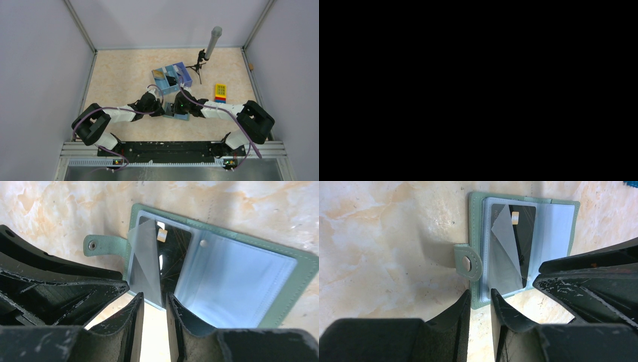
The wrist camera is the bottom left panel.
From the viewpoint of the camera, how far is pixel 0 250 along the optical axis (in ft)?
0.437

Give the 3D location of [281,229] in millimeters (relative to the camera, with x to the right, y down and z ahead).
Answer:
(88, -31, 117)

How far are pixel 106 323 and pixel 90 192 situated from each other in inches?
6.56

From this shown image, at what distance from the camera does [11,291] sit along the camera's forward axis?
11.4 centimetres

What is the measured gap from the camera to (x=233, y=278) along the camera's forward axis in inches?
5.59

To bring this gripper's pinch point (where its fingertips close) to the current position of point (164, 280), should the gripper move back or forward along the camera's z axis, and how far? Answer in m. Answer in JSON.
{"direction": "forward", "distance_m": 0.022}

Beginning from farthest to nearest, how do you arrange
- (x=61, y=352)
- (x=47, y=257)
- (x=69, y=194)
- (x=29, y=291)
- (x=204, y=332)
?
(x=69, y=194) > (x=47, y=257) > (x=29, y=291) > (x=204, y=332) > (x=61, y=352)

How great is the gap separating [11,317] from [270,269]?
0.202 m

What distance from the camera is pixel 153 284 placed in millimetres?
179

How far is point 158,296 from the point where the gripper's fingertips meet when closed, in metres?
0.035

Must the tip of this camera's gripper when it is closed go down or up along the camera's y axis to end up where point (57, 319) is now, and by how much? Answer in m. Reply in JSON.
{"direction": "down", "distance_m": 0.022}

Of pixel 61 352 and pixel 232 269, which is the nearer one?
pixel 61 352

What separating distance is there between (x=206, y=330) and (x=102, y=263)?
178mm

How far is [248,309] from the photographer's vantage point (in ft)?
0.472

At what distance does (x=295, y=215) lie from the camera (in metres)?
0.111

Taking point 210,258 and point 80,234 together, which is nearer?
point 210,258

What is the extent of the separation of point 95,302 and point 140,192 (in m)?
0.117

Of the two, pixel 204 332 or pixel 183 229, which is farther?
pixel 183 229

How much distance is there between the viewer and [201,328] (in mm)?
71

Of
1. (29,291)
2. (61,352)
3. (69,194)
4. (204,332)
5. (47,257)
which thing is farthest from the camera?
(69,194)

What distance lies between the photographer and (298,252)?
0.382 ft

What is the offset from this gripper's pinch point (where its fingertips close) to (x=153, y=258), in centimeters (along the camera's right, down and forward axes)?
(-0.3, -3.5, 2.1)

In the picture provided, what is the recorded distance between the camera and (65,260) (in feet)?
0.544

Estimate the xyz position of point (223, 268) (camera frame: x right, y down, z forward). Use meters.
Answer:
(0.057, -0.003, 0.143)

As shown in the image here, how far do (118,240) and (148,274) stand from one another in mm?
51

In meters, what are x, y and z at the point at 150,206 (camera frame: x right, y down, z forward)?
(-0.009, -0.064, 0.157)

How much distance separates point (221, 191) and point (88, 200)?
5.84 inches
